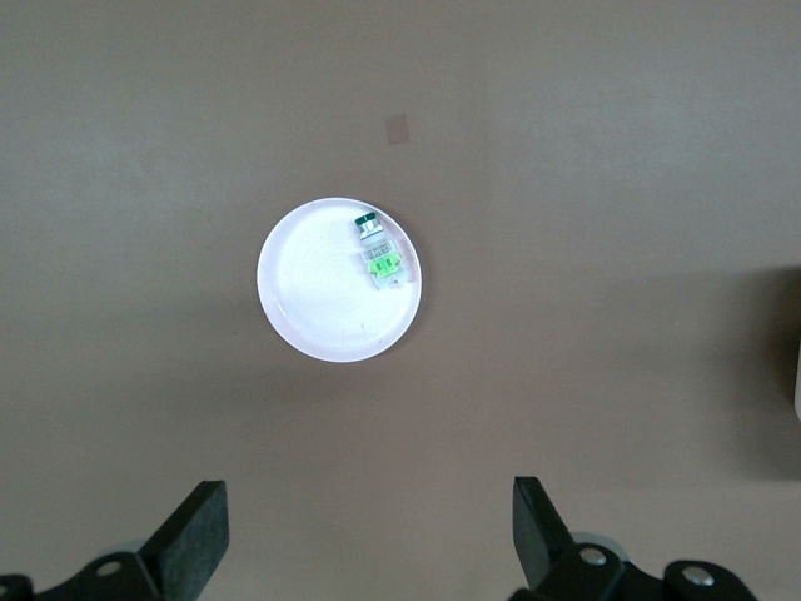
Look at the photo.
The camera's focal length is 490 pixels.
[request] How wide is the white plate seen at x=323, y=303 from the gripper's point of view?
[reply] ~18.6 centimetres
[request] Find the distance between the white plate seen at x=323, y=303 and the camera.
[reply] ~56.3 centimetres
